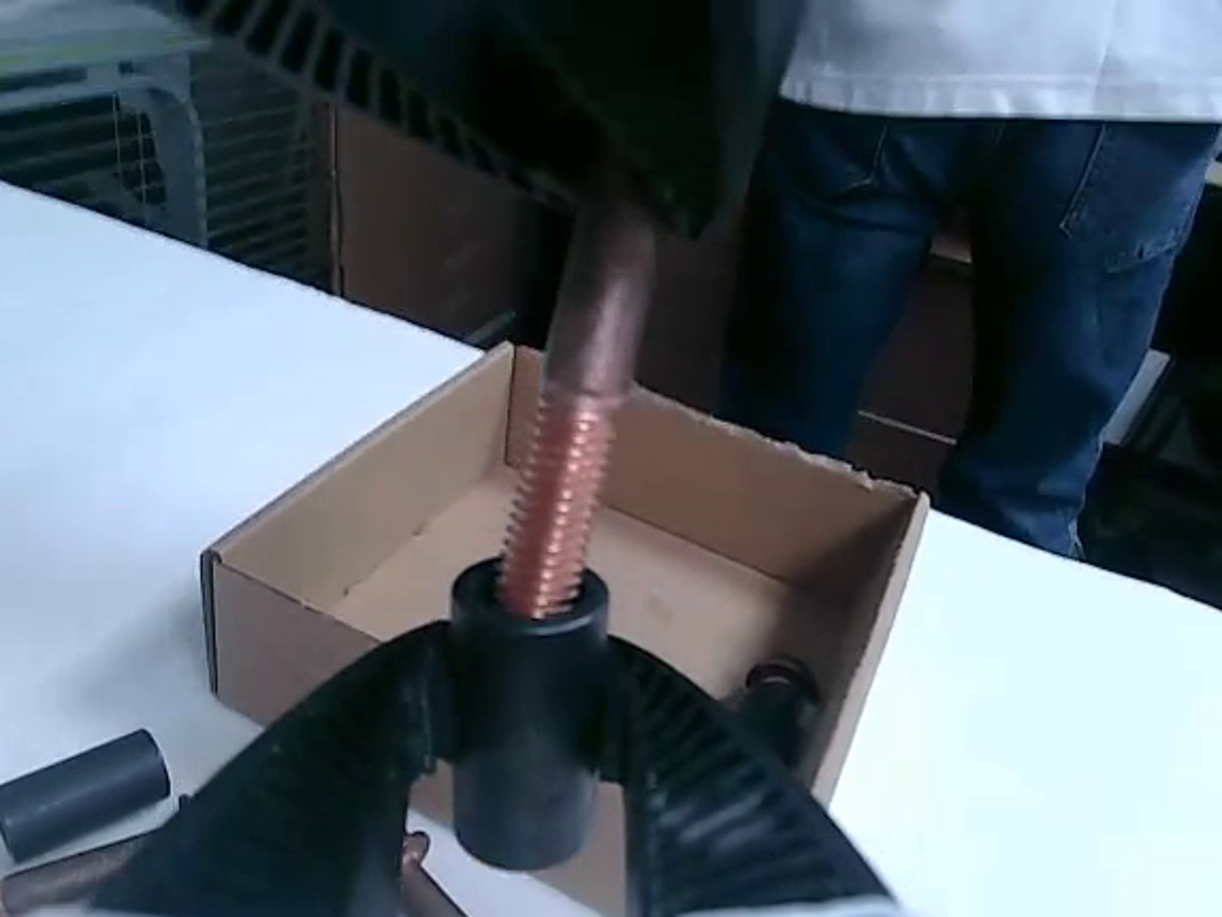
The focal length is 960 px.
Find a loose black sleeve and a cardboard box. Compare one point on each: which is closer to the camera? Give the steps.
Loose black sleeve: pixel (82, 790), depth ≈ 22.5 cm
Cardboard box: pixel (284, 555), depth ≈ 27.9 cm
Depths: 22.5 < 27.9
Answer: loose black sleeve
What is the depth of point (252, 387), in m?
0.403
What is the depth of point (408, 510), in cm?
34.0
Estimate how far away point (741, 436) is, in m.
0.340
